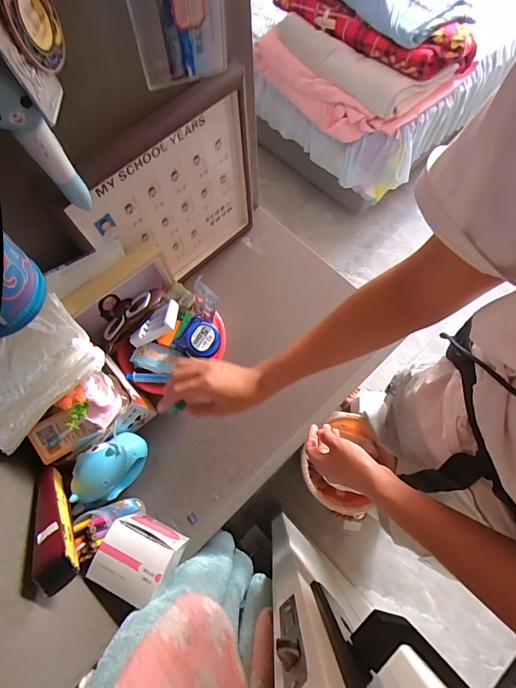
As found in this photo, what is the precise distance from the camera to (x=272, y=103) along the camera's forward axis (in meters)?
1.21

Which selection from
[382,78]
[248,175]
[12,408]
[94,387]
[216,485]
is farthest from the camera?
[382,78]

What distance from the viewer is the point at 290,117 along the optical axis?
121.8cm

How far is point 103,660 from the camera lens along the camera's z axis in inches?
10.79

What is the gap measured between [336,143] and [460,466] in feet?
3.62

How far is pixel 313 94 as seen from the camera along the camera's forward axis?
108.5 cm

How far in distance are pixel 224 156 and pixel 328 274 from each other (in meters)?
0.28

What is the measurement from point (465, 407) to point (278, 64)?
3.940 feet

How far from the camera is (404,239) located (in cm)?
141.8

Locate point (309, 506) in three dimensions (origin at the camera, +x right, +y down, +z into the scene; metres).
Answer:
(0.169, 0.538, 1.133)

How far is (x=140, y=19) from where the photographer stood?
0.30 meters

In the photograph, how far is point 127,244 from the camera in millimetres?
518

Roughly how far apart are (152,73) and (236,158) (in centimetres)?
23.4

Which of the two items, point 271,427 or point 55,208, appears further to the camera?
point 271,427

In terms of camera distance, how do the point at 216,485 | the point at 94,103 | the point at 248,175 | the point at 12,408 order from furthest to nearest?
the point at 248,175 → the point at 216,485 → the point at 12,408 → the point at 94,103

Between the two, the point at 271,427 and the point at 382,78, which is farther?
the point at 382,78

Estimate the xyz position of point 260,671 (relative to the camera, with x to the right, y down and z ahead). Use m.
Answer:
(0.003, 0.338, 0.348)

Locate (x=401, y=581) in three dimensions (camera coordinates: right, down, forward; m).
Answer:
(0.416, 0.694, 0.996)

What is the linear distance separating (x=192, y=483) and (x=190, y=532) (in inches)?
2.74

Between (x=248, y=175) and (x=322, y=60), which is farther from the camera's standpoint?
(x=322, y=60)

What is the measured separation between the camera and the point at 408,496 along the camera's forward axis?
37.1cm

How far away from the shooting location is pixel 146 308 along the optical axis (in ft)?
1.75

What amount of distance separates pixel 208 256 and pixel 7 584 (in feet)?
1.79
